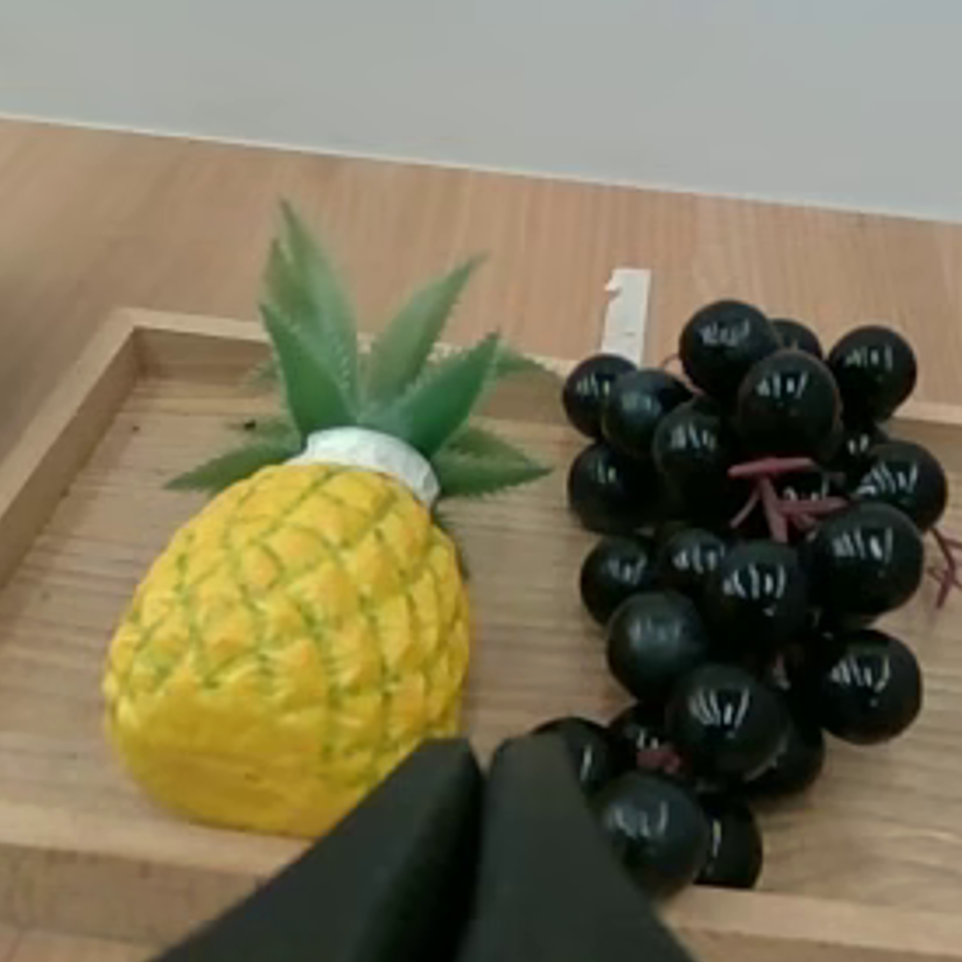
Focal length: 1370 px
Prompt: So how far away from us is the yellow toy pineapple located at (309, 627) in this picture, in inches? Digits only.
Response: 8.3

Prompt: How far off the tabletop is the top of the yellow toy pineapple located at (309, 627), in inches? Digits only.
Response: 2.6

